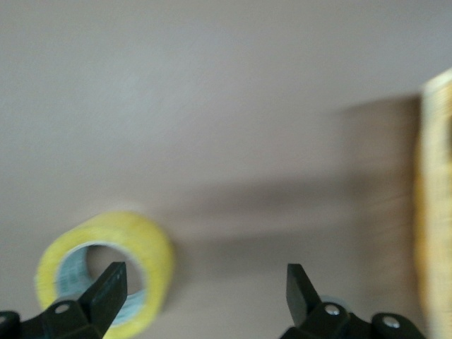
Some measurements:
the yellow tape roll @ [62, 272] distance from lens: 23 centimeters
